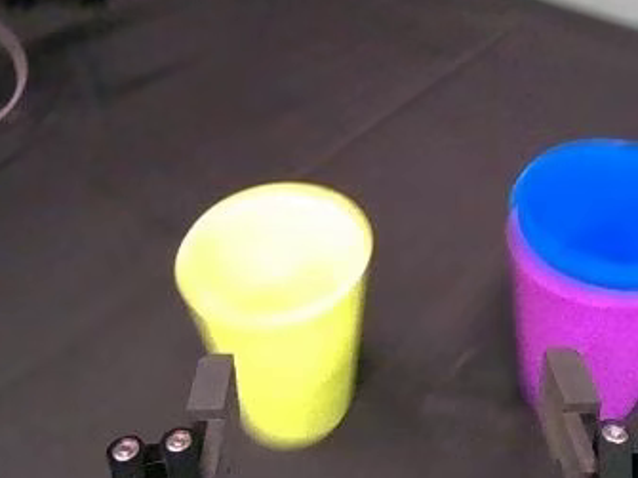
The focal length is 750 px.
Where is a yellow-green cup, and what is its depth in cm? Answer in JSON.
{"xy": [292, 353], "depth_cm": 24.0}
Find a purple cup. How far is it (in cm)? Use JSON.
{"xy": [619, 328], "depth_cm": 23.6}
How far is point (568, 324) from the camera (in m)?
0.24
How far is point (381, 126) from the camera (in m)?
0.45
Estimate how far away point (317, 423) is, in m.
0.28
